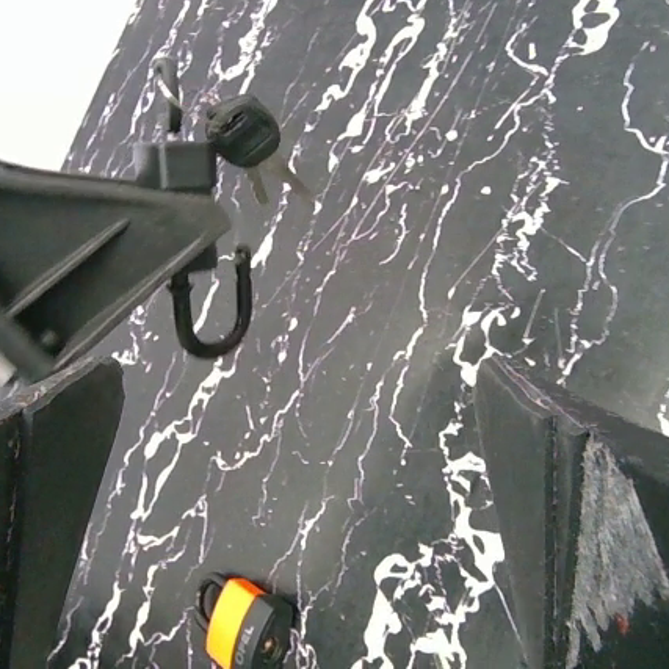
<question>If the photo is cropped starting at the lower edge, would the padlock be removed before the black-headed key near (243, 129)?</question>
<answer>Yes</answer>
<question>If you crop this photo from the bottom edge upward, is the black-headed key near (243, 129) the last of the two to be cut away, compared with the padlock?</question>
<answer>Yes</answer>
